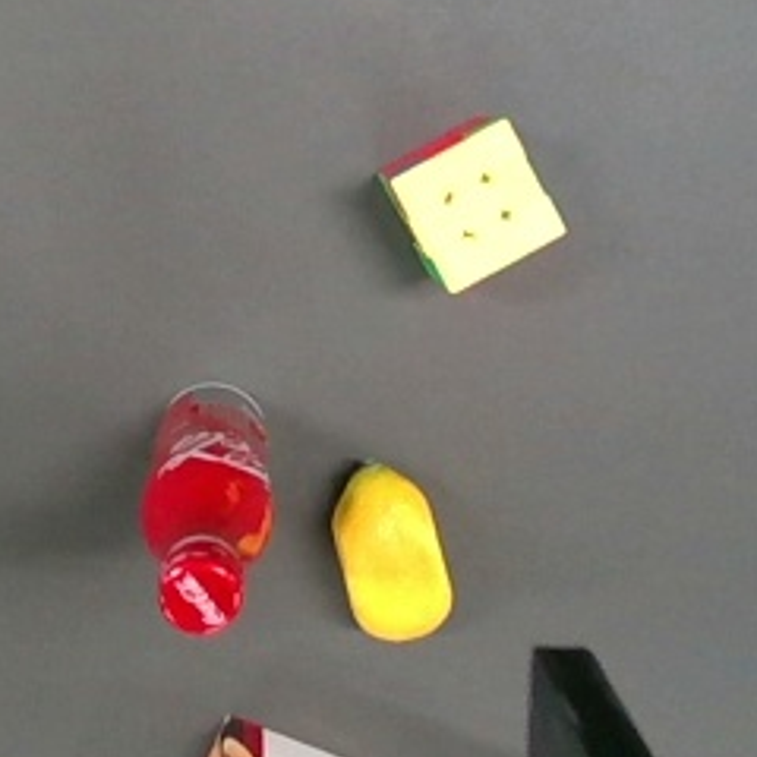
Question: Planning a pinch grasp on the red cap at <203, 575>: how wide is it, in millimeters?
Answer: roughly 27 mm

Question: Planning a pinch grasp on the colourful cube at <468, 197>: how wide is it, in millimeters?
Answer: roughly 57 mm

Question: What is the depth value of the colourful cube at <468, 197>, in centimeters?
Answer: Around 51.8 cm.

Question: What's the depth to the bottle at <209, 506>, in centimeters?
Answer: Approximately 45.1 cm.

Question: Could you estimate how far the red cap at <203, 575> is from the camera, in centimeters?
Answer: I'd estimate 40.3 cm.

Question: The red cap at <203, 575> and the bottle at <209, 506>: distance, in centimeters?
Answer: They're about 5.0 cm apart.

